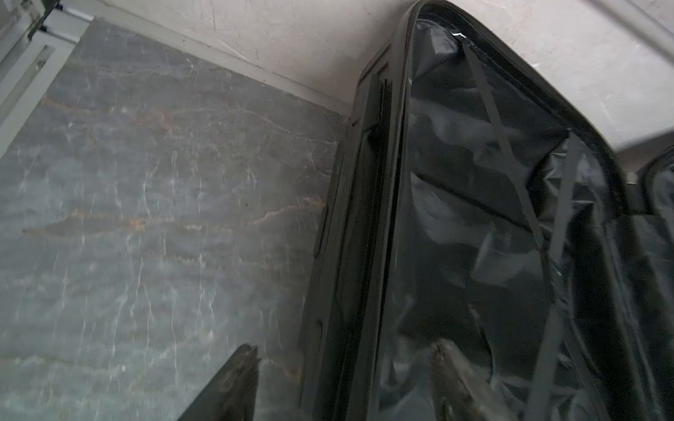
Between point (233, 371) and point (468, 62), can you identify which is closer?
point (233, 371)

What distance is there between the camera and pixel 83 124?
269 mm

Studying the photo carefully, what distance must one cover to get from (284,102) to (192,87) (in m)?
0.096

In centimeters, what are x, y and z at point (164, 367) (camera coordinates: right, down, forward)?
(-12.9, 11.0, 23.8)

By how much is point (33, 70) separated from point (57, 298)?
0.635 ft

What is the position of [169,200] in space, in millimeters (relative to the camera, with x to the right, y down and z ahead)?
(-149, -9, 275)

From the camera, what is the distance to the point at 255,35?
319 mm

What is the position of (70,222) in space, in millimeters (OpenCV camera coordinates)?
(-208, 8, 244)

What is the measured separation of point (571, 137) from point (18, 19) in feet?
1.970

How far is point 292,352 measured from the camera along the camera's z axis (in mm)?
274

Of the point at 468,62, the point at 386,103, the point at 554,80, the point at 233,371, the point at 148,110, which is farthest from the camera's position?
the point at 554,80

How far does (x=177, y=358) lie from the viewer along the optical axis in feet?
0.797

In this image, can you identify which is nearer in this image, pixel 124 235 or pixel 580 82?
pixel 124 235

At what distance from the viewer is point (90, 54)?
0.951ft

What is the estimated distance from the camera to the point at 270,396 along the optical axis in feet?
0.846

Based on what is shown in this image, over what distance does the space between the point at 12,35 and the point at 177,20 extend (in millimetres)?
144

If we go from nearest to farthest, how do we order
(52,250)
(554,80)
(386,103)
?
(386,103) < (52,250) < (554,80)

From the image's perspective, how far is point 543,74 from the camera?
1.046 feet

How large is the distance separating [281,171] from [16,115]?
0.221 metres

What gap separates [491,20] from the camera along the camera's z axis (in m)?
0.271

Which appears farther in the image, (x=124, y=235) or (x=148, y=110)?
(x=148, y=110)

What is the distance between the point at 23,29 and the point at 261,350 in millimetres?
360

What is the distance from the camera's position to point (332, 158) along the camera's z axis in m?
0.352
